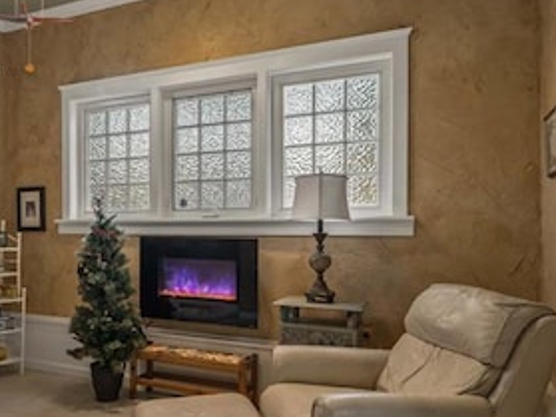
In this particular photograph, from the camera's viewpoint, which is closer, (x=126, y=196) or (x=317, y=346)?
(x=317, y=346)

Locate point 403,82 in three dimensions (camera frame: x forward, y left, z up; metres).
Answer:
(3.35, -0.76, 0.79)

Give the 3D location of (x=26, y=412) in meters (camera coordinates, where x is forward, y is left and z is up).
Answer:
(3.14, 1.77, -1.43)

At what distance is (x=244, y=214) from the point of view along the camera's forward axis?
3739mm

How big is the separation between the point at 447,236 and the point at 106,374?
253 centimetres

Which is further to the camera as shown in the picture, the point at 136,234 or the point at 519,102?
the point at 136,234

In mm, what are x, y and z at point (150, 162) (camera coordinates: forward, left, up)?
(3973, 1084, 373)

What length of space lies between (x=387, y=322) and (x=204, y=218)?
59.3 inches

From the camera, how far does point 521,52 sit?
318 cm

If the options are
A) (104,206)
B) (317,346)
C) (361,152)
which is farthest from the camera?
(104,206)

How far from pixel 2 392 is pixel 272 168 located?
8.89 feet

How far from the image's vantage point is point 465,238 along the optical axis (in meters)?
3.22

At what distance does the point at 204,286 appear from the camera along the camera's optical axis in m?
3.73

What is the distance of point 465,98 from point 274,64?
4.17ft

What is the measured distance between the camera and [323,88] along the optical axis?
3624 mm

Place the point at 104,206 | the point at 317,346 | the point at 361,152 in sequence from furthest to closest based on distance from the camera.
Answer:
the point at 104,206 → the point at 361,152 → the point at 317,346

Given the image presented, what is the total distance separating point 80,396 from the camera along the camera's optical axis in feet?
11.5

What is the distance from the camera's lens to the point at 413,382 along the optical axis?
2.39m

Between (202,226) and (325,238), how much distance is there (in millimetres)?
952

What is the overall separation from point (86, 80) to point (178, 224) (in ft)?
5.04

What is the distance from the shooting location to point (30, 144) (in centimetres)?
432

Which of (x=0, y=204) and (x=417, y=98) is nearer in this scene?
(x=417, y=98)

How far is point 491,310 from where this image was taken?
224cm
